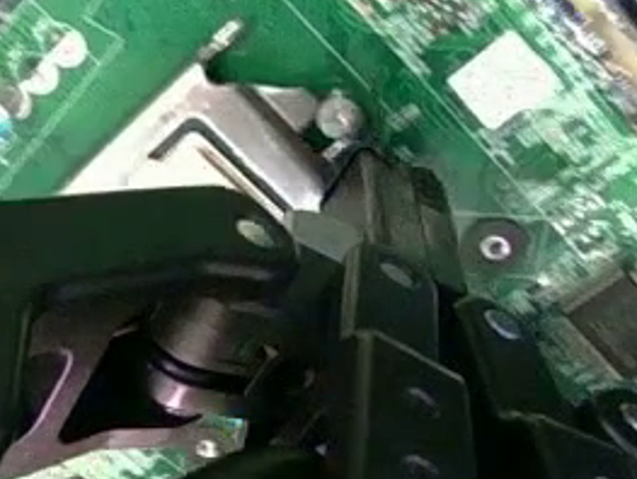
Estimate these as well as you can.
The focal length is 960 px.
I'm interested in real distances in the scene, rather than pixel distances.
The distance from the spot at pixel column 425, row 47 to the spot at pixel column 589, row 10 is 3.1 inches.
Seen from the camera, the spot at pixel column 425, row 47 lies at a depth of 6.1 inches.
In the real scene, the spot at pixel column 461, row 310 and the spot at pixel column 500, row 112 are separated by 1.8 inches, point to point.
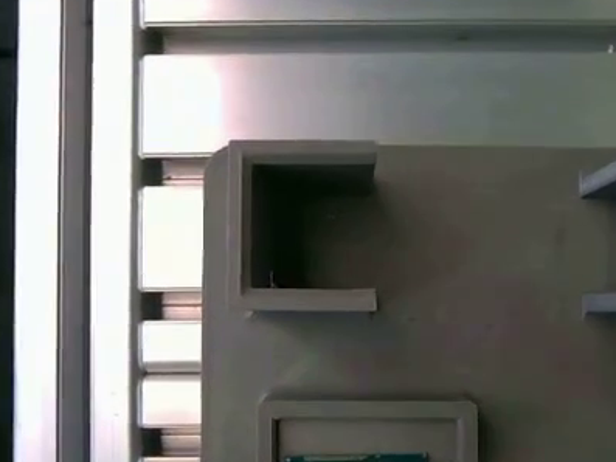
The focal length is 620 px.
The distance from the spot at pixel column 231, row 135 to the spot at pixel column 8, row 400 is 39.9 inches.
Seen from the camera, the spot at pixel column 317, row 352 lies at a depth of 6.7 inches.
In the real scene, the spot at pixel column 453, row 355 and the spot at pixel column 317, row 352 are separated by 1.5 inches, point to point.
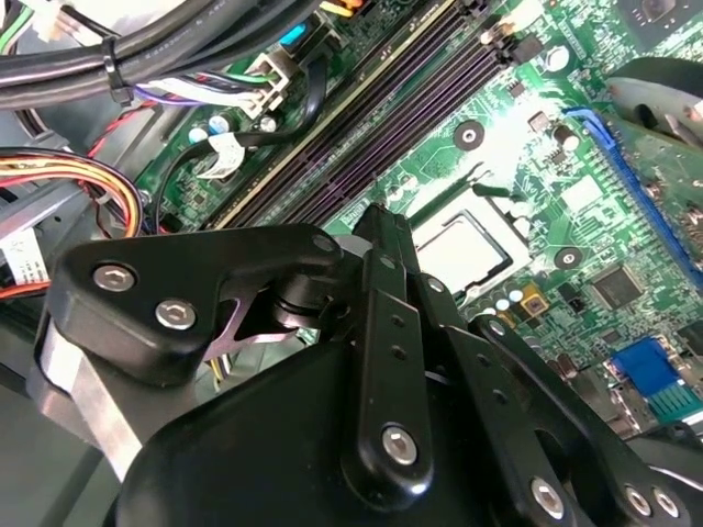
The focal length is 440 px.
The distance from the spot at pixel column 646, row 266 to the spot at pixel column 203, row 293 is 7.9 inches.
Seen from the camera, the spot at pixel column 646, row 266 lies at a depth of 7.8 inches.
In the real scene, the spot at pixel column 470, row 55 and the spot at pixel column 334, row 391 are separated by 5.1 inches, point to point.
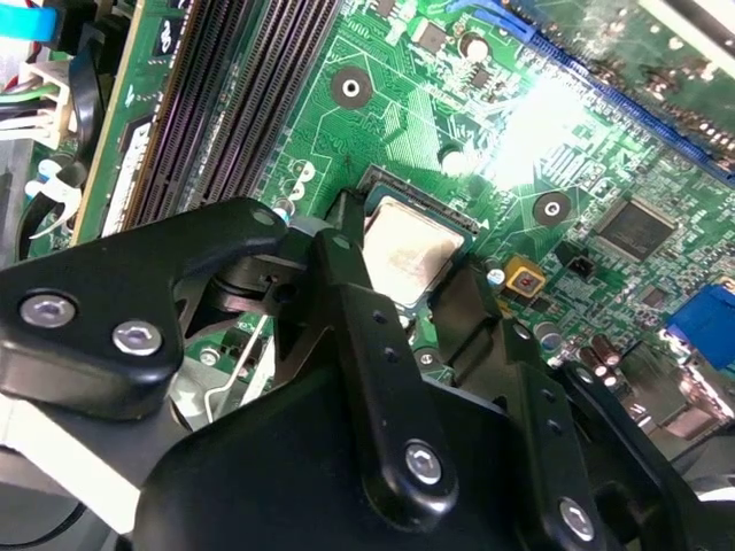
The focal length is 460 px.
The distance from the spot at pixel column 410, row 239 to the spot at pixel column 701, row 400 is 4.5 inches.
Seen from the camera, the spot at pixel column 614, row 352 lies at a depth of 6.6 inches.
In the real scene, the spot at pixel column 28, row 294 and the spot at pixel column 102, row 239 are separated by 0.7 inches, point to point.
